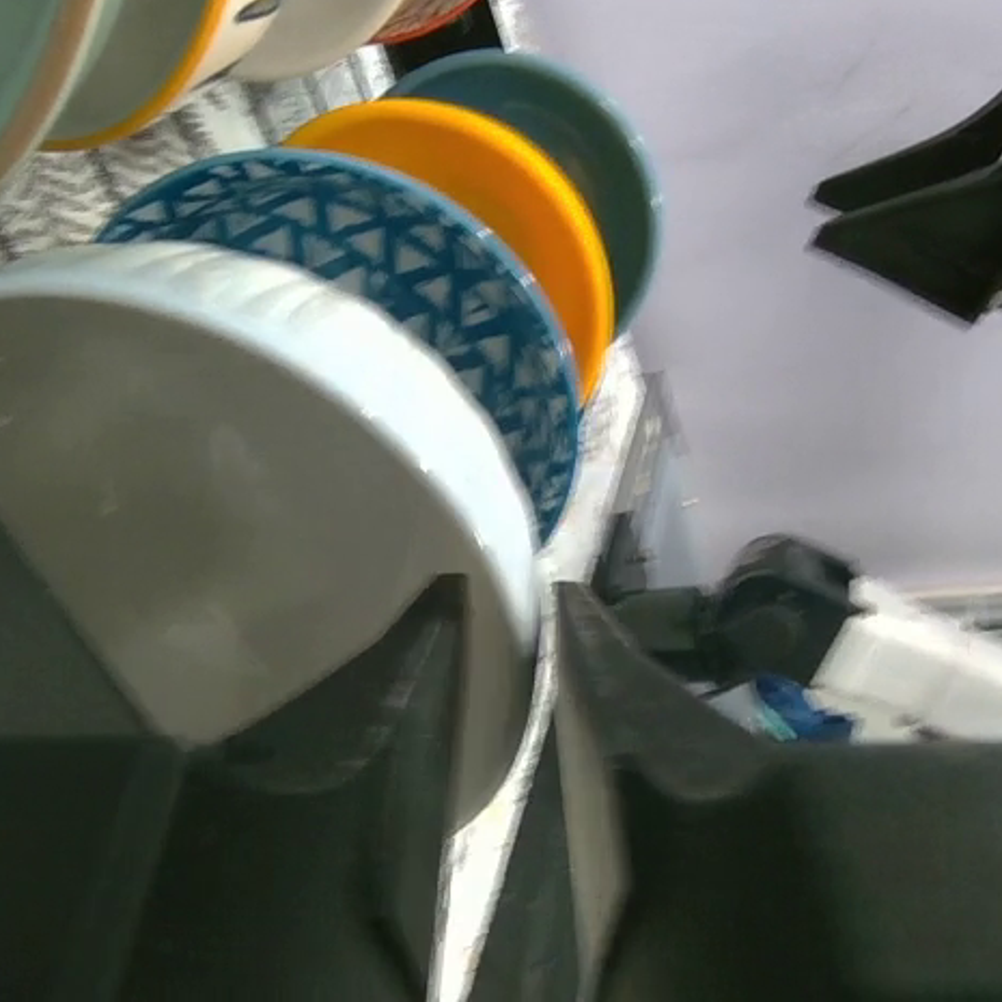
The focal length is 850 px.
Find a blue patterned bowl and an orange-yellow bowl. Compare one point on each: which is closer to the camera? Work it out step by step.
Blue patterned bowl: at (343, 216), depth: about 17.9 cm
Orange-yellow bowl: at (453, 149), depth: about 21.5 cm
Comparison: 17.9 < 21.5
Answer: blue patterned bowl
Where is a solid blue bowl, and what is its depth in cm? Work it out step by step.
Location: (524, 91)
Opposite edges: (455, 53), (654, 259)
Span in pixels = sqrt((654 - 455)^2 + (259 - 53)^2) = 286 px
Real span: about 9.4 cm
Depth = focal length * real span / span in pixels = 850 * 9.4 / 286 = 27.9 cm
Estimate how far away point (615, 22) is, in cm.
58.9
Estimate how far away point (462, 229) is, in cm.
16.6
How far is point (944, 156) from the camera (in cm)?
43.2
